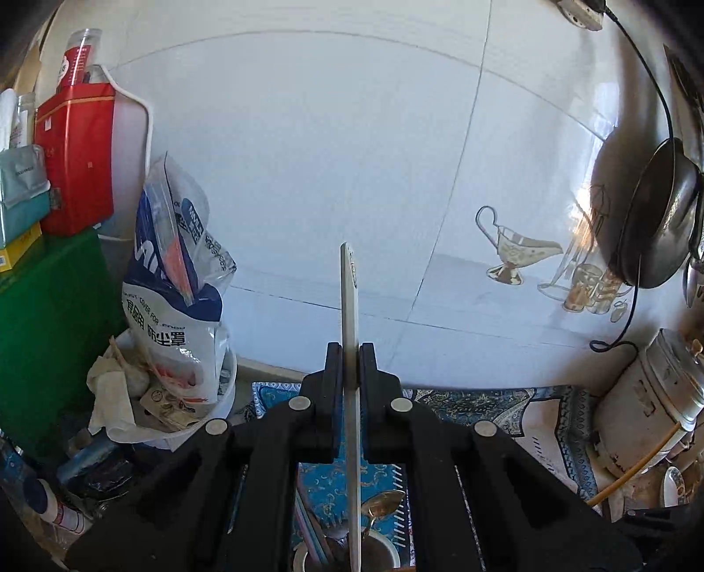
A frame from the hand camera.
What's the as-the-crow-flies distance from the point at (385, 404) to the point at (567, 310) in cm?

36.8 centimetres

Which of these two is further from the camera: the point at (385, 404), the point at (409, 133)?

the point at (409, 133)

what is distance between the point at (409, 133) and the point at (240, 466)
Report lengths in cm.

25.6 centimetres

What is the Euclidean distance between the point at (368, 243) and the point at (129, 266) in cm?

23.8 centimetres

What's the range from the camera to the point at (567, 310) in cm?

29.5 centimetres

